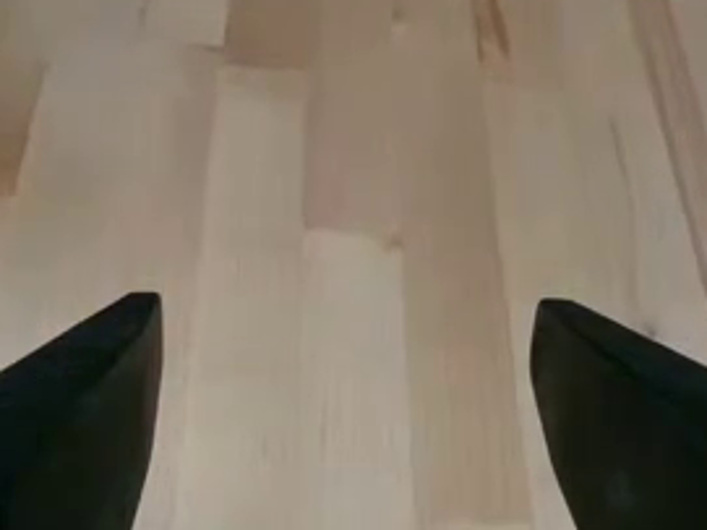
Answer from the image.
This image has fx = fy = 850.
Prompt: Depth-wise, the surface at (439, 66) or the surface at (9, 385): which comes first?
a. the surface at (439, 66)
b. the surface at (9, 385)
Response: b

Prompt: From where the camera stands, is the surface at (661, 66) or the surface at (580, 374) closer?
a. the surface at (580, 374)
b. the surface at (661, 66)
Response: a

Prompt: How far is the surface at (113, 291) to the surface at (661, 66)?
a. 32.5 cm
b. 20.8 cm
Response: a

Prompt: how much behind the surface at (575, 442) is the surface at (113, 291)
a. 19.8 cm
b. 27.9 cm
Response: b

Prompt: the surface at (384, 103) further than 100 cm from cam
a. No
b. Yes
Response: a

